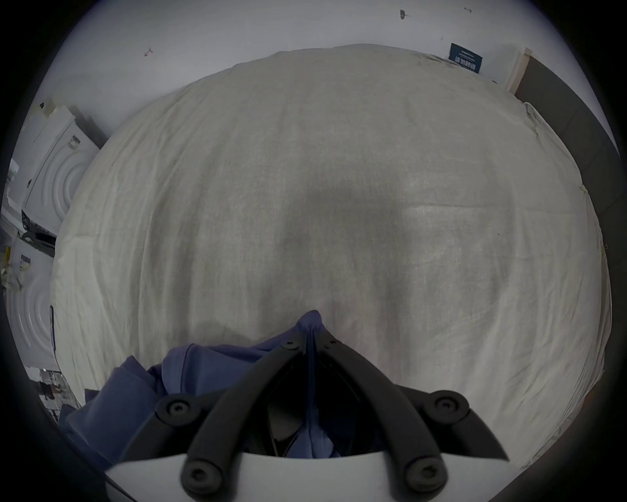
Tell me the distance between the camera and point (416, 343). Use cm. No need to be exact. Digits only.
Answer: 11
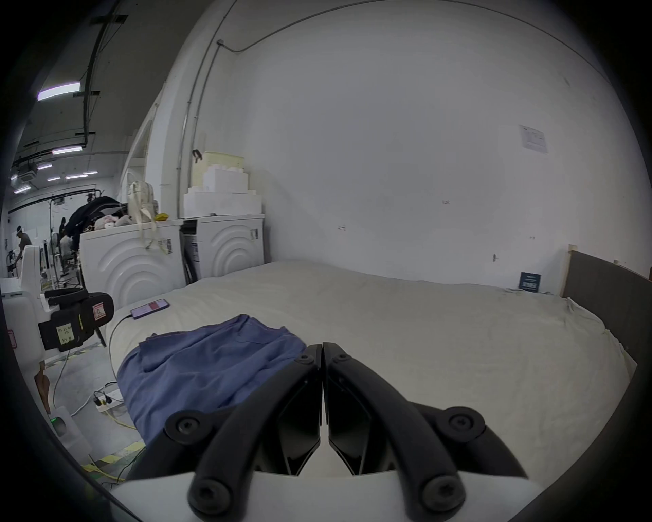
Tell me the distance between the camera and point (320, 190). Use cm. No need to be exact. Digits only.
Answer: 128
